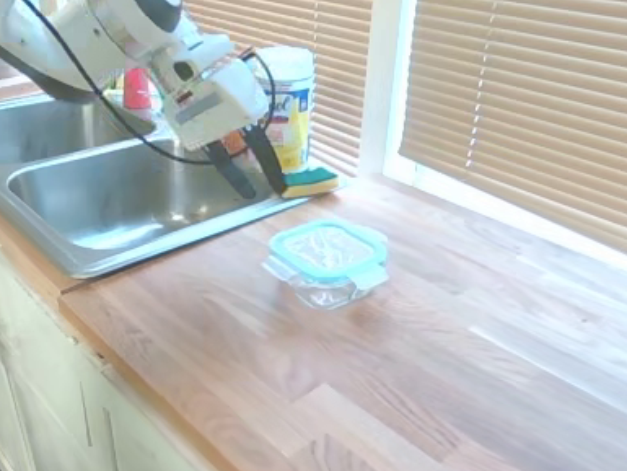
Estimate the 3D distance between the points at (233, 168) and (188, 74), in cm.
17.3
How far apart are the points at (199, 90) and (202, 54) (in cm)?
5.0
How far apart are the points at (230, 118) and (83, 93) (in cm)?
17.0
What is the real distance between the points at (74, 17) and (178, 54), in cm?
13.3
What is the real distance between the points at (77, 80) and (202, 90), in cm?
14.7
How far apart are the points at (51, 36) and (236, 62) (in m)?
0.205
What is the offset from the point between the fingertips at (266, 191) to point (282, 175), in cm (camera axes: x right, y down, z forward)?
2.0, -1.6, -4.6
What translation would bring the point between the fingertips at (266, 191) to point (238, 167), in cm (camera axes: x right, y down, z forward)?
-3.8, -3.6, 2.6
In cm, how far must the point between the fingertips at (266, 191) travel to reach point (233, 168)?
6.0
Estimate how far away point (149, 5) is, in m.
0.667
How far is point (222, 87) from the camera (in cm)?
73.4
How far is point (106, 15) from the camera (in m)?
0.668
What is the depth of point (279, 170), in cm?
81.5
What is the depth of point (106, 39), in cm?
68.0
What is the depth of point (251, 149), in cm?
79.9
